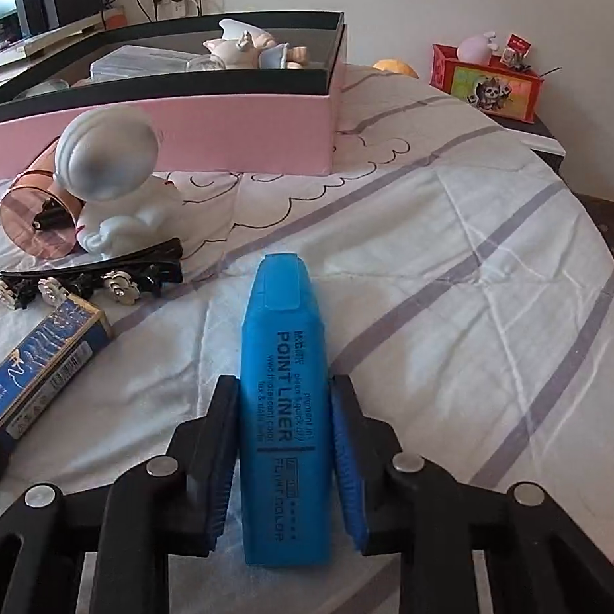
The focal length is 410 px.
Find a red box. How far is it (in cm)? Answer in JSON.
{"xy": [487, 83], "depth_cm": 99.3}
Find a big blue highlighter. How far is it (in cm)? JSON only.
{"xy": [284, 397], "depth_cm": 10.8}
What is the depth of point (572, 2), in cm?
85.5
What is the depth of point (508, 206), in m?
0.187
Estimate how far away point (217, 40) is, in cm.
28.1
